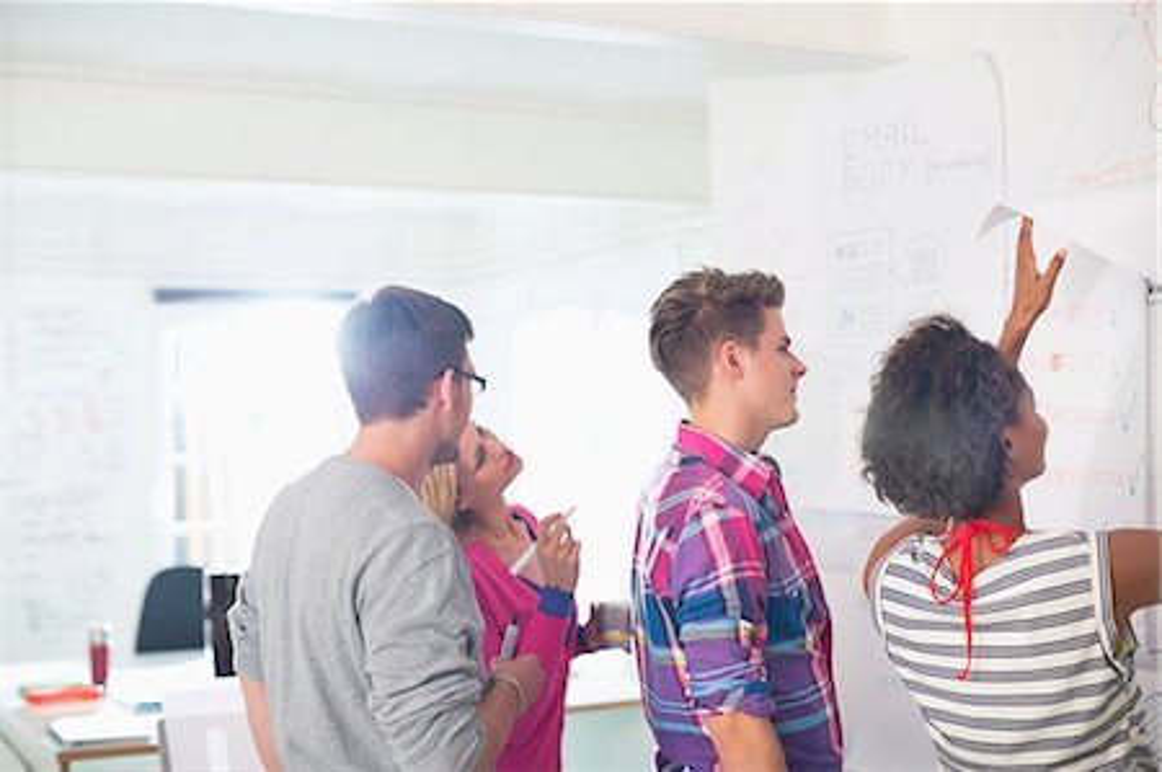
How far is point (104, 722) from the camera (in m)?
3.658
